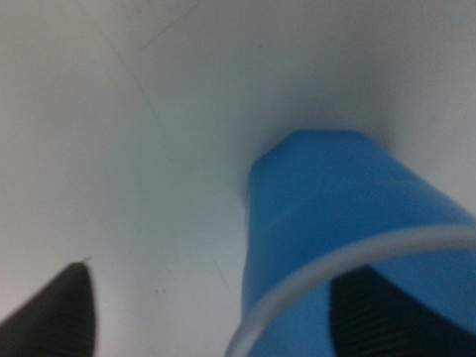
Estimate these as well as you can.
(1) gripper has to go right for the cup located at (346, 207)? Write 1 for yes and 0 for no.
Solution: 1
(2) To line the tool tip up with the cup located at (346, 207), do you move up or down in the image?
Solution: up
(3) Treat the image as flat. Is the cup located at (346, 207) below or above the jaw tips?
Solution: above
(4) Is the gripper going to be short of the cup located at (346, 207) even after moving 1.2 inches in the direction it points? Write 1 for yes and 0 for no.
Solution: 0
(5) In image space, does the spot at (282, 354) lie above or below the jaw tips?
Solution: below
